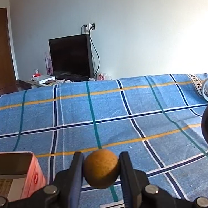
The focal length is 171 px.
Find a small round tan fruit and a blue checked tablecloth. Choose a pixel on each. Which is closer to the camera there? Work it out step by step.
Small round tan fruit: pixel (101, 168), depth ~ 10.2 cm
Blue checked tablecloth: pixel (106, 118), depth ~ 35.1 cm
Compare the depths: 10.2 < 35.1
Answer: small round tan fruit
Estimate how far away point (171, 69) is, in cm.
118.9
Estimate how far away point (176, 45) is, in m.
1.081
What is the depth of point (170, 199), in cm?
6.8
